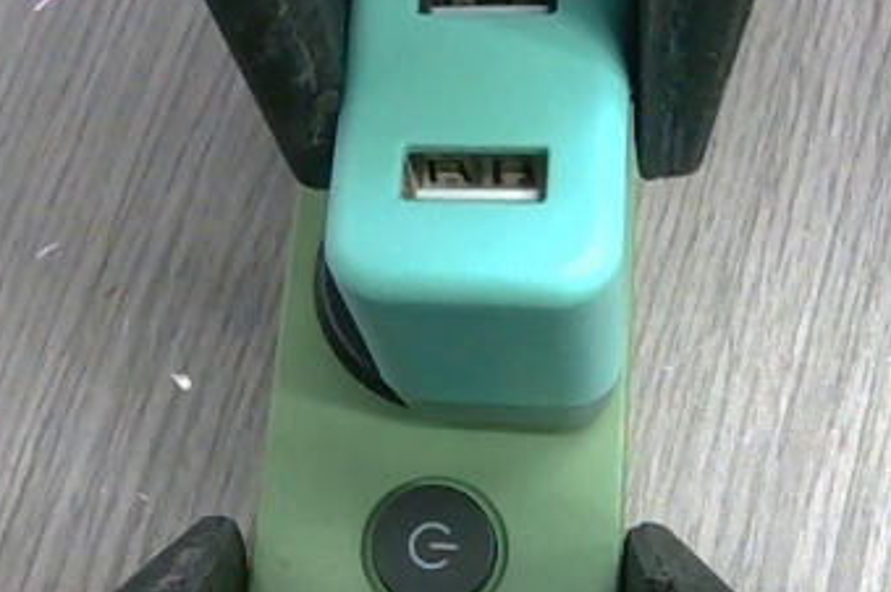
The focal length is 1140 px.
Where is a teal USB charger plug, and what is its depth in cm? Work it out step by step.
Pixel: (478, 213)
Edge pixels: (337, 157), (631, 162)
Size in the image = sqrt((631 - 337)^2 + (162 - 157)^2) = 294 px
True size ≈ 2.5 cm
Depth = focal length * true size / size in the image = 1140 * 2.5 / 294 = 9.7 cm
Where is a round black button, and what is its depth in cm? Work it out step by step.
Pixel: (431, 540)
Edge pixels: (368, 548), (496, 548)
Size in the image = 496 - 368 = 128 px
True size ≈ 1.5 cm
Depth = focal length * true size / size in the image = 1140 * 1.5 / 128 = 13.4 cm
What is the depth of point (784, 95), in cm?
17.9
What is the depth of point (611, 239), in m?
0.094
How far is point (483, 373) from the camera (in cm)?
11.3
